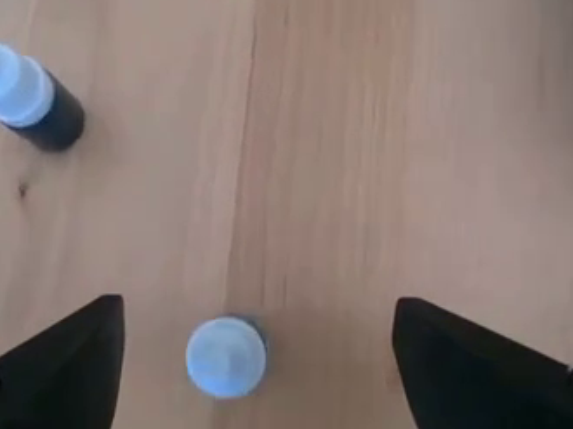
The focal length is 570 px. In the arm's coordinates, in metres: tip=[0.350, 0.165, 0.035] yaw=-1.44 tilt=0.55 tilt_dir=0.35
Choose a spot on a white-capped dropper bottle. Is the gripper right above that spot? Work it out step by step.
White-capped dropper bottle: at (223, 355)
Going straight down, the gripper lands at: (274, 323)
Error right in the image: about -0.009 m
Error up in the image: about -0.007 m
Image right, in the arm's axes = (cos(yaw), sin(yaw)) = (cos(-1.44), sin(-1.44)) = (0.130, -0.991)
Image up, in the arm's axes = (-sin(yaw), cos(yaw)) = (0.991, 0.130)
Move = error right * image right + error up * image up = -0.009 * (0.130, -0.991) + (-0.007) * (0.991, 0.130) = (-0.008, 0.008) m
Target = tip + move = (0.350, 0.165) + (-0.008, 0.008) = (0.342, 0.173) m
Length of the move = sqrt((-0.008)^2 + 0.008^2) = 0.011 m
Lined up (within 0.02 m)? 0.011 < 0.02, so yes
